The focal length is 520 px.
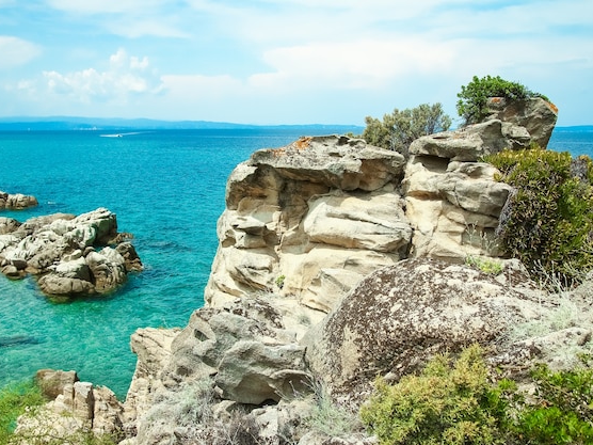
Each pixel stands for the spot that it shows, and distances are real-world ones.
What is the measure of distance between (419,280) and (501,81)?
1611cm

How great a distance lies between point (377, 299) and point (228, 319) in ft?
11.4

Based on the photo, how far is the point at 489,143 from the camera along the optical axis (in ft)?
57.7

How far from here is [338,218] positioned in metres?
16.0

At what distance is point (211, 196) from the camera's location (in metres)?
74.2

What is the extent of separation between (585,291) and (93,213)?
47.3m

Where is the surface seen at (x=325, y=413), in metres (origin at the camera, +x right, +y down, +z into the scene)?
(0.49, 3.18, 8.65)

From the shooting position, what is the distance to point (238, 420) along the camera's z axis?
926 cm

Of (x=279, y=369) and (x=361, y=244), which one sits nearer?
(x=279, y=369)

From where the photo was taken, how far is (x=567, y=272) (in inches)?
556

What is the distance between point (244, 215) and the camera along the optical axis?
1901 centimetres

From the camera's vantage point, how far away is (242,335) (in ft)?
36.8

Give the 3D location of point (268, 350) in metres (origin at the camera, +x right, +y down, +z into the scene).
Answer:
(-0.53, 2.42, 9.83)

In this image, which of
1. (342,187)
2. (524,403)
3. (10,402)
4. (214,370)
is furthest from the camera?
(342,187)

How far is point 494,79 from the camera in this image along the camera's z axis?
22.4m

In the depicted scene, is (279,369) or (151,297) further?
(151,297)

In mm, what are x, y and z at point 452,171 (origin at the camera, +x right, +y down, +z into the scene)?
(4806, -1574, 15918)

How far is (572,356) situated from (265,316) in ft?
23.1

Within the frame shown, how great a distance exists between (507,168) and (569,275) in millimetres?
3553

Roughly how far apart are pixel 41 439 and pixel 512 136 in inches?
675

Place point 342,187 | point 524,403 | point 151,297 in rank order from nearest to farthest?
1. point 524,403
2. point 342,187
3. point 151,297

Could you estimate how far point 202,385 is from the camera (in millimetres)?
10783

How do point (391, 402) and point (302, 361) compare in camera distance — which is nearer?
point (391, 402)
